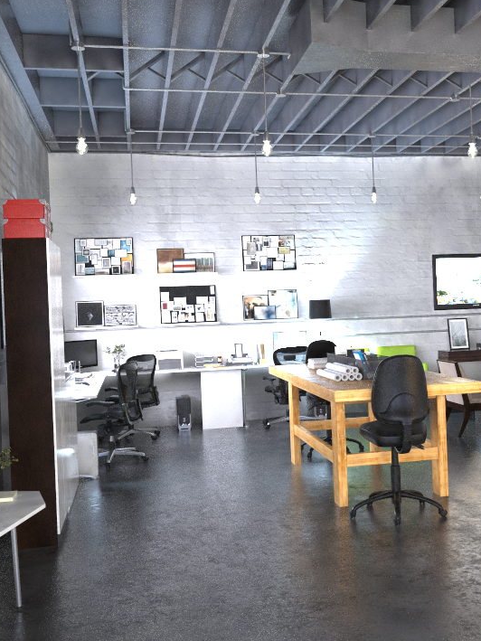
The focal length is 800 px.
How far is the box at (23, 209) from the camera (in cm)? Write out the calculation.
Edges: (3, 208), (50, 208)
Physical size: about 31.7 cm
Size in pixels = 50 - 3 = 47 px
Depth = focal length * physical size / size in pixels = 800 * 31.7 / 47 = 539.6 cm
